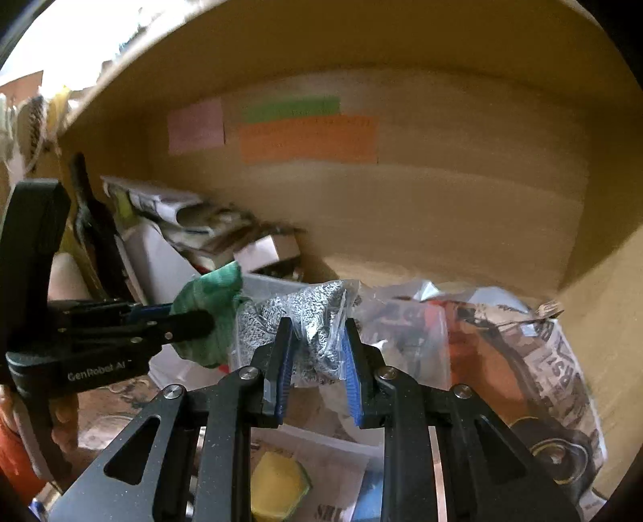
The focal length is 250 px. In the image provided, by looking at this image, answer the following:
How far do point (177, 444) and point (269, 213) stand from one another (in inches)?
14.08

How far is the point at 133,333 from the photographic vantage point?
103 mm

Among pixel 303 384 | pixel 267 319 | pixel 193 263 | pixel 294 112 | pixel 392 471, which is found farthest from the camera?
pixel 193 263

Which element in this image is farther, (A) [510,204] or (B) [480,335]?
(B) [480,335]

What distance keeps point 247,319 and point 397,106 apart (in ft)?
0.91

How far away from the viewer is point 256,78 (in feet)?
0.85

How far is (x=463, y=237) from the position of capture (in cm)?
28.4

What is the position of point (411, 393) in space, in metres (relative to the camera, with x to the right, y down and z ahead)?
(0.029, 0.039, 0.065)

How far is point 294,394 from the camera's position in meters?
0.23

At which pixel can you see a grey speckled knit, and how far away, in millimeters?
[309, 322], 122 millimeters

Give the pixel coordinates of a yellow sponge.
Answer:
[277,486]

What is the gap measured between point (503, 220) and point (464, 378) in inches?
7.95

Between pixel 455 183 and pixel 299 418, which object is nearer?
pixel 299 418

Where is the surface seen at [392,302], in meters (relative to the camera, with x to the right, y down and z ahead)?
(0.078, 0.037, 0.243)

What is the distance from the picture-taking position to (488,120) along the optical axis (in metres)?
0.20

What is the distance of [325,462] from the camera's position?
0.529 feet

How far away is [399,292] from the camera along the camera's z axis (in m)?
0.35

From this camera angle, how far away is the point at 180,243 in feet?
0.98

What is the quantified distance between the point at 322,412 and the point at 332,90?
0.36 m
